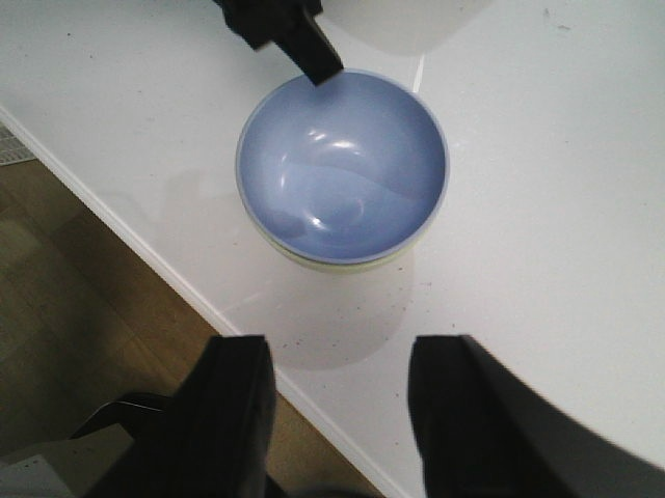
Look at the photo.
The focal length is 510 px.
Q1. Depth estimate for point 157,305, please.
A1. 115.7 centimetres.

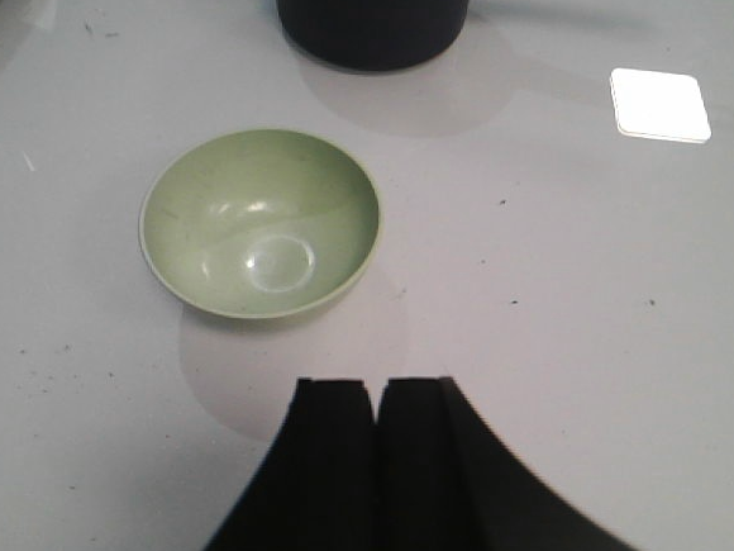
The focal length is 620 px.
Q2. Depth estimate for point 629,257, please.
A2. 42.2 centimetres.

